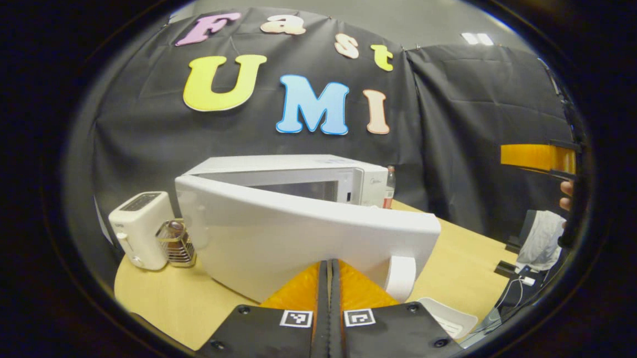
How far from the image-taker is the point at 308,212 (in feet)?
0.474

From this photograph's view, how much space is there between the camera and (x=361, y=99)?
89.3cm

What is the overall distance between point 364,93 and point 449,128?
623mm

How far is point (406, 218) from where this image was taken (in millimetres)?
133

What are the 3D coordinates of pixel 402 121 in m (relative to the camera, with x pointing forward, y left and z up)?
(1.076, -0.578, 0.458)

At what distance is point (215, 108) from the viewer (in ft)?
1.850

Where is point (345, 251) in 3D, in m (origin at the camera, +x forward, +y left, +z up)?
(0.141, -0.023, -0.072)

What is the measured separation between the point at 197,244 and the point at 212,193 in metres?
0.142

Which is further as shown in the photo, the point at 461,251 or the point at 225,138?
the point at 225,138

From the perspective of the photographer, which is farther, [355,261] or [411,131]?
[411,131]

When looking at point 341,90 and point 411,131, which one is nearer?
point 341,90

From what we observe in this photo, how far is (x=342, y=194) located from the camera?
1.256 feet

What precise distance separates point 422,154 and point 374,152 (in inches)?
17.87

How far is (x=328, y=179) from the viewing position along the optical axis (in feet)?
1.191

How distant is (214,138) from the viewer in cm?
59.5

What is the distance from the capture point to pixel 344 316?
0.062 m

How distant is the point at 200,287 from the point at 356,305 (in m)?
0.407

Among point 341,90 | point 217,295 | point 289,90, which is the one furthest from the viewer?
point 341,90

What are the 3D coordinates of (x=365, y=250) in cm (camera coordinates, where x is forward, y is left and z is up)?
(13.6, -3.9, -6.9)

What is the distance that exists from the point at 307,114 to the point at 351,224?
29.10 inches

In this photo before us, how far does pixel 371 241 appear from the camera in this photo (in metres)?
0.132

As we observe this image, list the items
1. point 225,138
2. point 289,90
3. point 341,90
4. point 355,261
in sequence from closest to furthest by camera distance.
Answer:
point 355,261 < point 225,138 < point 289,90 < point 341,90

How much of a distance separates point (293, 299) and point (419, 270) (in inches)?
4.64
